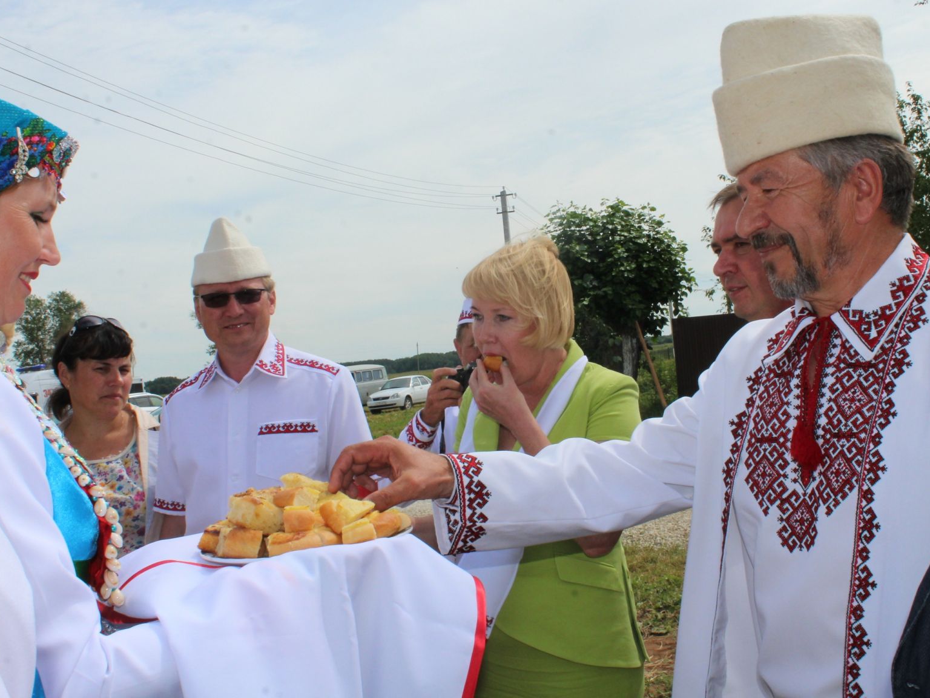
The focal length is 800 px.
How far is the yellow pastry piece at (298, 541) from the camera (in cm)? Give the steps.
Edges: (266, 546), (320, 535)
Actual size ≈ 13.2 cm
Apparent size = √((320 − 266)² + (546 − 535)²) = 55 px
Depth = focal length × actual size / apparent size = 800 × 13.2 / 55 = 192.0 cm
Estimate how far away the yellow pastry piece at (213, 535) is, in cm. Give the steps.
Edges: (223, 520), (212, 555)
Actual size ≈ 9.3 cm
Apparent size = √((223 − 212)² + (555 − 520)²) = 37 px
Depth = focal length × actual size / apparent size = 800 × 9.3 / 37 = 201.1 cm
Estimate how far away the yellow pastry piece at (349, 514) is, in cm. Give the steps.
Edges: (331, 530), (373, 502)
Actual size ≈ 12.8 cm
Apparent size = √((373 − 331)² + (530 − 502)²) = 50 px
Depth = focal length × actual size / apparent size = 800 × 12.8 / 50 = 204.8 cm
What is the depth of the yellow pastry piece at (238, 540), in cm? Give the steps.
Edges: (217, 543), (262, 543)
Actual size ≈ 11.1 cm
Apparent size = 262 − 217 = 45 px
Depth = focal length × actual size / apparent size = 800 × 11.1 / 45 = 197.3 cm
